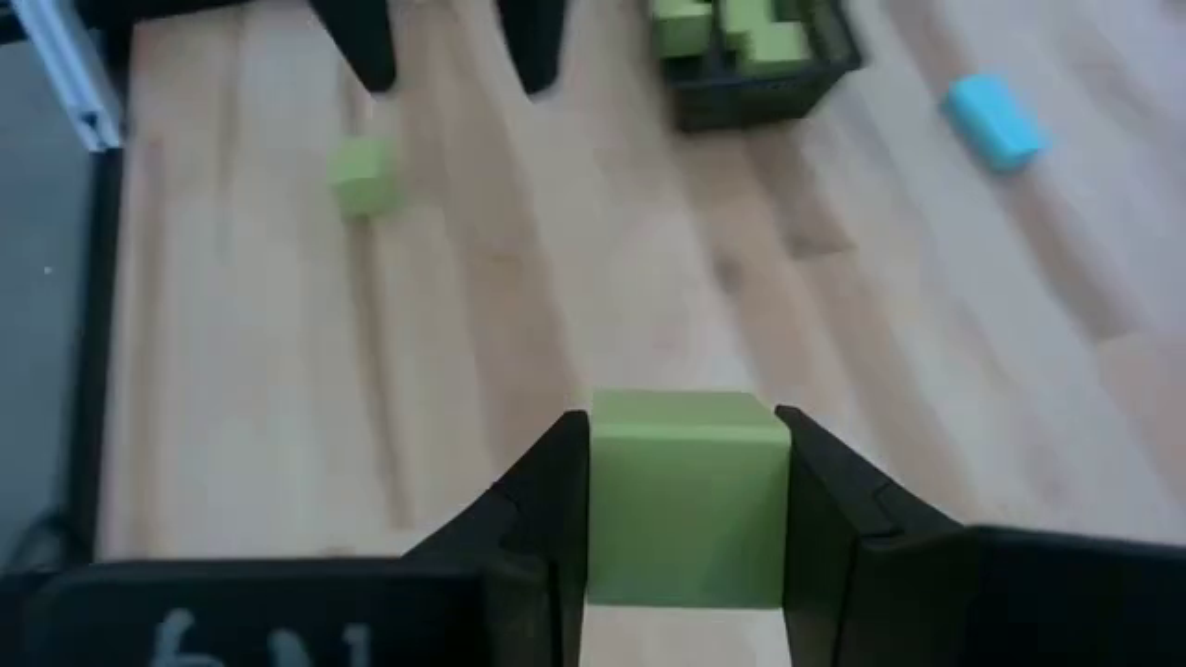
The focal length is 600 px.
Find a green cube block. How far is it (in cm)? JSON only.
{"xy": [775, 49], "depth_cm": 34.7}
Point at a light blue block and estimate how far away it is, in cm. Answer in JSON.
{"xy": [983, 108], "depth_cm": 35.4}
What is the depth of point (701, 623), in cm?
26.2
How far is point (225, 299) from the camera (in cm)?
32.1
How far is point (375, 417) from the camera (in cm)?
29.6
